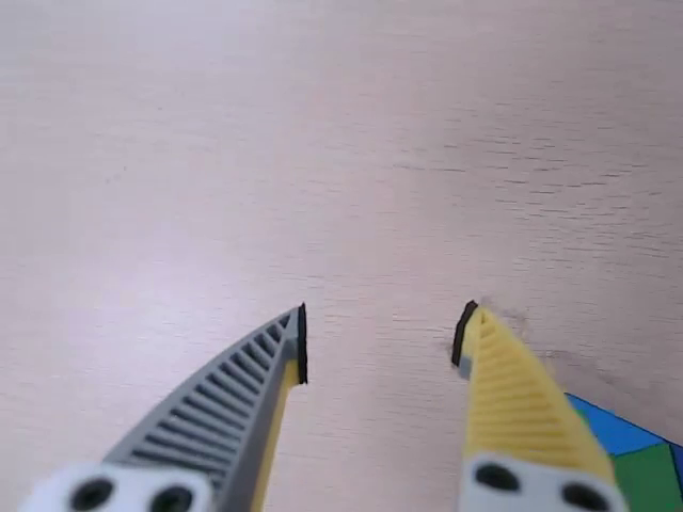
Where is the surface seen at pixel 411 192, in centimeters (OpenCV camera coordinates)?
(3.3, -2.3, 19.9)

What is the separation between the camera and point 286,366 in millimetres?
110

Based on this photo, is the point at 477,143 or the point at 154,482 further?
the point at 477,143

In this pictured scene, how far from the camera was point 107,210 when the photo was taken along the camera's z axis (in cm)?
20.8

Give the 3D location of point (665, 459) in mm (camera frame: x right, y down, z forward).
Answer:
(141, 88, 203)

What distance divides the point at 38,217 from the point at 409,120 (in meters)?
0.163

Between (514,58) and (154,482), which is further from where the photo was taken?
(514,58)

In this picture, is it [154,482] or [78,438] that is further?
[78,438]

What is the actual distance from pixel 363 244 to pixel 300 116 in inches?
2.30

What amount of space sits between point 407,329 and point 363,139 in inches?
3.21

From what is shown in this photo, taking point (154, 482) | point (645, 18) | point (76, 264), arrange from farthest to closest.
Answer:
point (76, 264), point (645, 18), point (154, 482)

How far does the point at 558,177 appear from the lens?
0.193m

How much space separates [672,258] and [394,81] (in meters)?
0.133

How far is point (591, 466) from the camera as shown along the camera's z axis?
0.079m

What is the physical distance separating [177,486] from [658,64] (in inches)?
8.34

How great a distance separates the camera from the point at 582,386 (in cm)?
20.9

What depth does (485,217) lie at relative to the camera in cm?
19.8

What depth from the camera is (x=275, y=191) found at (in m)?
0.203

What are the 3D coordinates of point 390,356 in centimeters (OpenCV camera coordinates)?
(2.6, 4.6, 20.9)

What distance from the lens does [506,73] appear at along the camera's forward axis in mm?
188

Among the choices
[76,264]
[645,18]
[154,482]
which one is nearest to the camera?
[154,482]

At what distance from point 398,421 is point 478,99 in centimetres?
14.0

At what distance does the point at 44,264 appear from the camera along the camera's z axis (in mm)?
214
